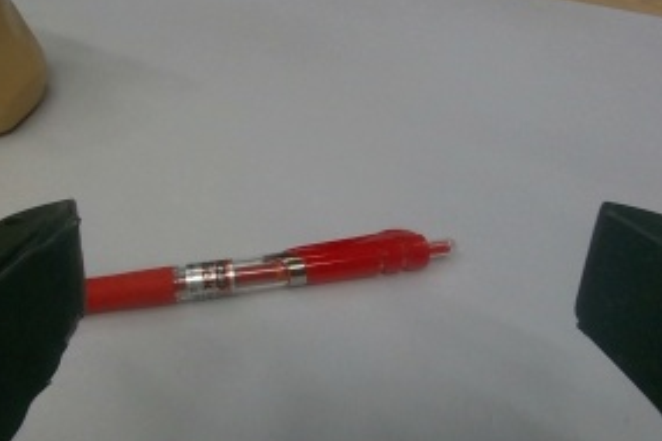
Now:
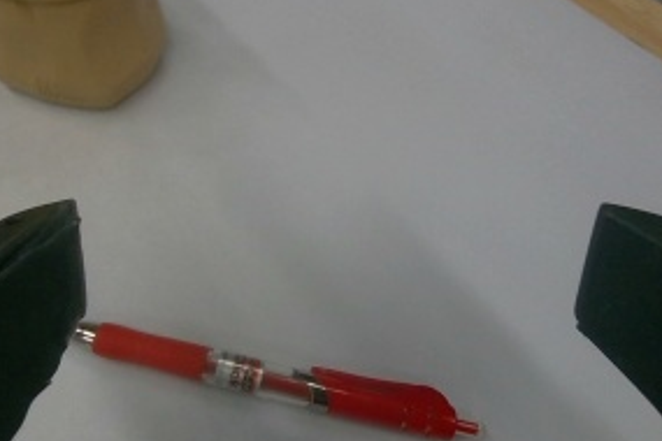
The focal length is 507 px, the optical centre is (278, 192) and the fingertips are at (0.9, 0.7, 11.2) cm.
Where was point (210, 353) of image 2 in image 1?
[175, 271]
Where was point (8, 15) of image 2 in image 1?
out of view
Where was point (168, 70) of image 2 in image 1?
[58, 93]
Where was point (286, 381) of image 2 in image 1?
[259, 272]
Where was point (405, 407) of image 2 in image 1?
[379, 251]
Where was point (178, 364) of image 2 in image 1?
[147, 294]
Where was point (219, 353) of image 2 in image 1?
[184, 267]
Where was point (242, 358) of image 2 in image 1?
[209, 263]
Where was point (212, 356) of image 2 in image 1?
[178, 272]
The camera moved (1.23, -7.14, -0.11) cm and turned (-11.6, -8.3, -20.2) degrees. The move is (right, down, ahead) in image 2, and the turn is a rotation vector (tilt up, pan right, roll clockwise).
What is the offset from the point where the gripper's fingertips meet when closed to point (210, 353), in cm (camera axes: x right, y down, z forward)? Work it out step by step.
Match in image 1: (175, 271)
Lens distortion: small
Without the rotation = (175, 271) rotated by (11.6, 8.3, 20.2) degrees = (246, 142)
Shift in y = 142 − 353 = -211 px
Pixels from centre = 142 − 192 = -50 px
Depth = (focal length × move down − pixels from centre × move ahead) / shift = (507 × (-7.14) − (-50) × (-0.11)) / (-211) = (-3619.98 − 5.5) / (-211) = -3625.48 / (-211) = 17.2 cm
Right of the camera = (x − centre x) × depth / focal length = (210 − 278) × 17.2 / 507 = -2.3 cm
Down from the camera = (y − centre y) × depth / focal length = (353 − 192) × 17.2 / 507 = 5.5 cm
From the fingertips = (right, down, depth) − fingertips = (-2.3, 5.5, 17.2) − (0.9, 0.7, 11.2) = (-3.2, 4.8, 6.0) cm
Is that point where the fingertips would close? no
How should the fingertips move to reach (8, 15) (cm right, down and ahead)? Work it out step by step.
Match in image 1: out of view, so can't triangulate
Depth ≈ 18.9 cm
Right of the camera ≈ -10.2 cm
Down from the camera ≈ -6.7 cm
From the fingertips = (right, down, depth) − fingertips = (-10.2, -6.7, 18.9) − (0.9, 0.7, 11.2) = (-11.1, -7.4, 7.7) cm
Is that point where the fingertips would close? no
